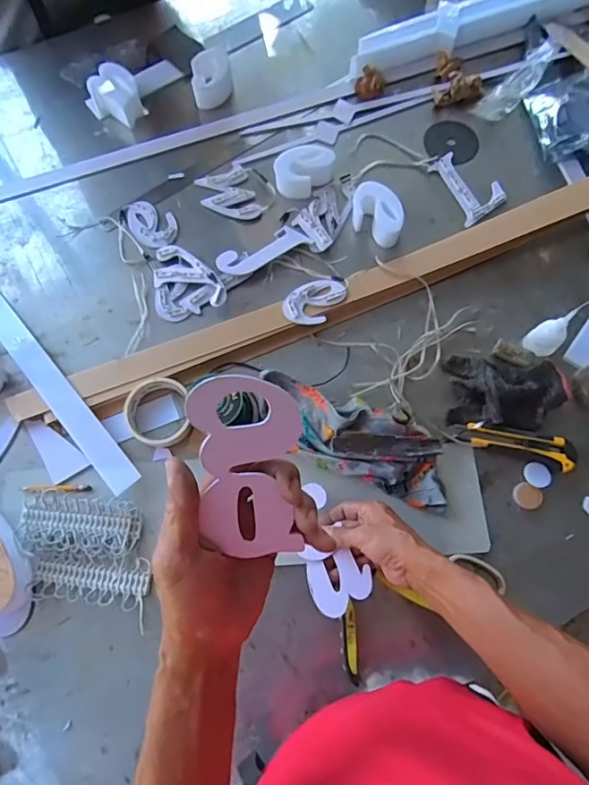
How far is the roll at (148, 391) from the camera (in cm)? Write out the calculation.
Opposite edges: (157, 377), (157, 448)
Physical span across the line of sight: about 9.4 cm
Apparent span = 448 - 377 = 71 px
Focal length: about 510 px
Distance = focal length * physical span / apparent span = 510 * 9.4 / 71 = 67.5 cm
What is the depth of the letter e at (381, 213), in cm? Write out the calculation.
Opposite edges: (379, 183), (379, 247)
Physical span across the line of sight: about 9.8 cm
Apparent span = 247 - 183 = 64 px
Distance = focal length * physical span / apparent span = 510 * 9.8 / 64 = 78.1 cm
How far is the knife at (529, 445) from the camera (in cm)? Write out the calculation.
Opposite edges: (465, 427), (576, 459)
Physical span across the line of sight: about 15.1 cm
Apparent span = sqrt((576 - 465)^2 + (459 - 427)^2) = 116 px
Distance = focal length * physical span / apparent span = 510 * 15.1 / 116 = 66.4 cm
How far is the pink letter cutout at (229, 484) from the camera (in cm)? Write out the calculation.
Opposite edges: (238, 374), (260, 557)
Physical span across the line of sight: about 12.0 cm
Apparent span = sqrt((260 - 238)^2 + (557 - 374)^2) = 184 px
Distance = focal length * physical span / apparent span = 510 * 12.0 / 184 = 33.3 cm
